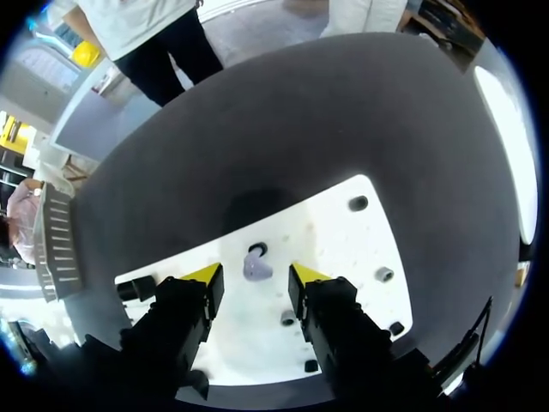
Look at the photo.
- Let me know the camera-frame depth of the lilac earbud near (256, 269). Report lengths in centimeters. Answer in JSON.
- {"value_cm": 12.7}
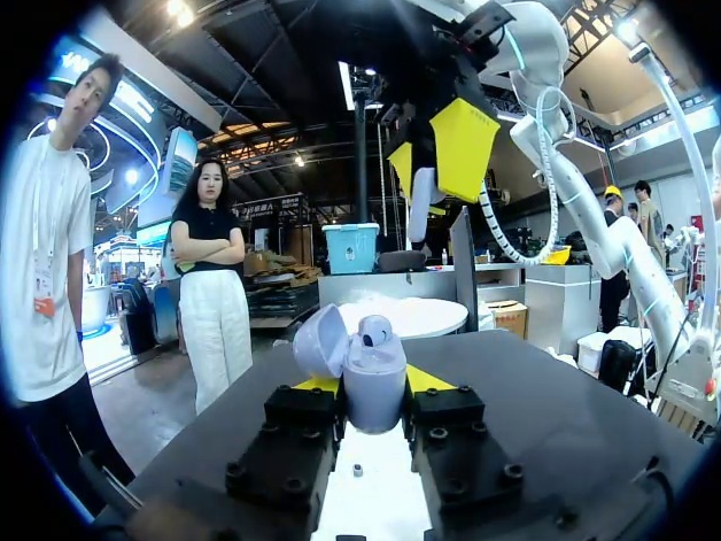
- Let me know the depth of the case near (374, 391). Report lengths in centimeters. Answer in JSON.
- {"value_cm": 8.3}
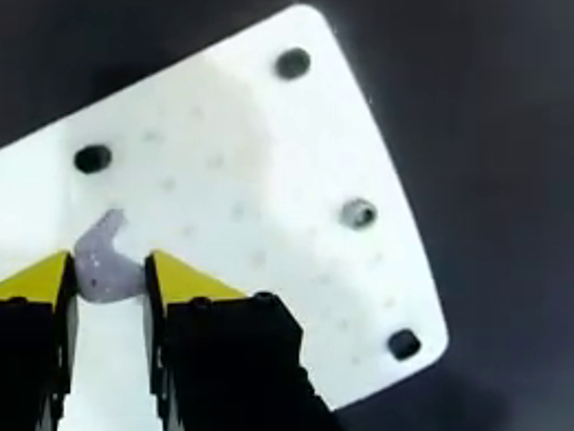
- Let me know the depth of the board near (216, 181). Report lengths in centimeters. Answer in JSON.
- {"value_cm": 16.5}
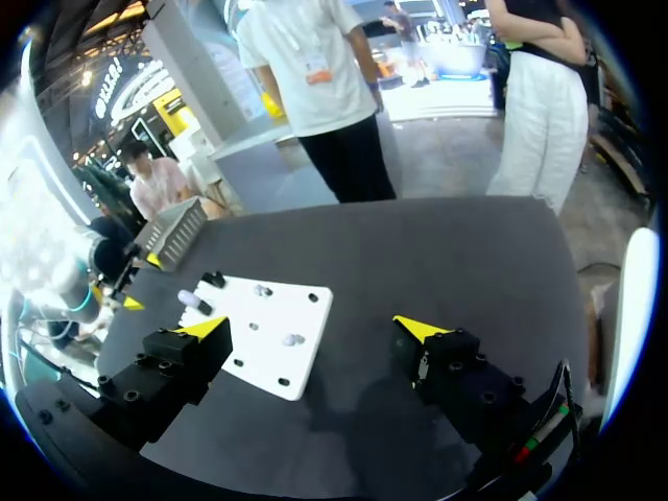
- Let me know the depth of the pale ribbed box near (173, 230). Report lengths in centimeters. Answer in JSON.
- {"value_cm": 50.1}
